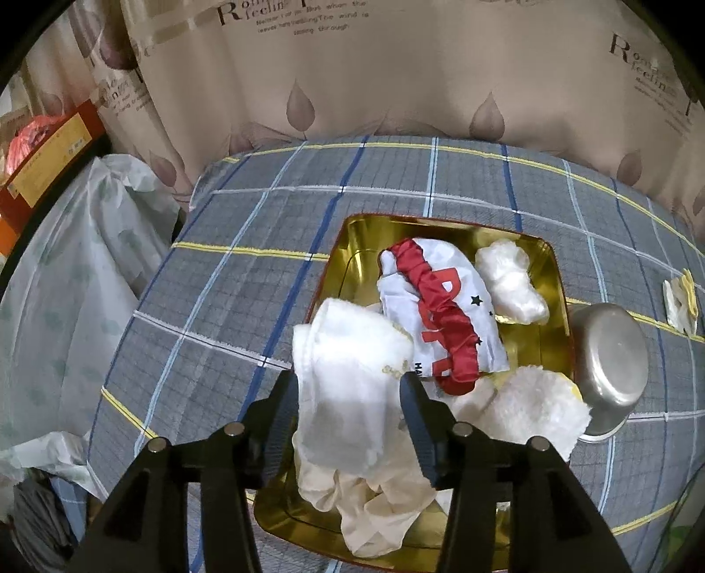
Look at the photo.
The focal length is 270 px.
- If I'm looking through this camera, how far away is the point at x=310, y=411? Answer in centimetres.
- ~12.4 cm
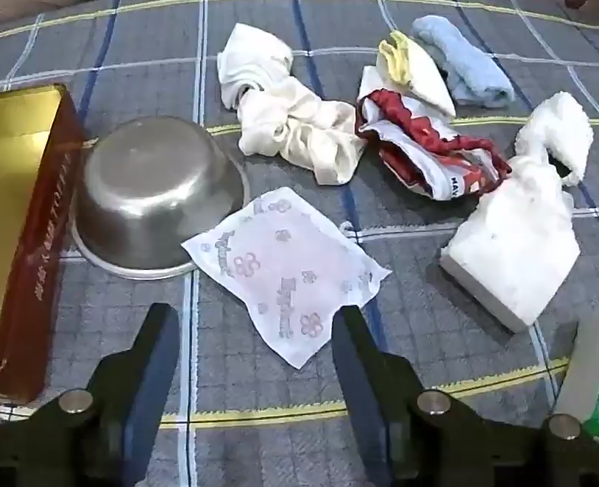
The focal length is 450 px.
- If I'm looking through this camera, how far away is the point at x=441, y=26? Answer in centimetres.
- ~37.2 cm
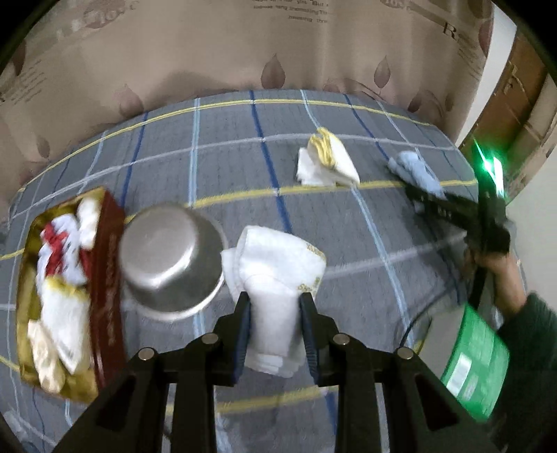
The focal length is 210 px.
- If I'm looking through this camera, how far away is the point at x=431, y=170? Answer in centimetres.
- ~31.7 cm
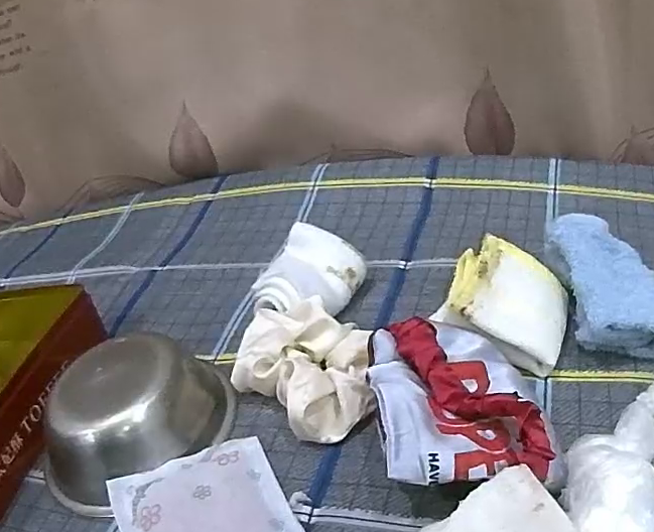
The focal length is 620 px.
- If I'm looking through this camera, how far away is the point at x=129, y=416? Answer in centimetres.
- ~30.7 cm
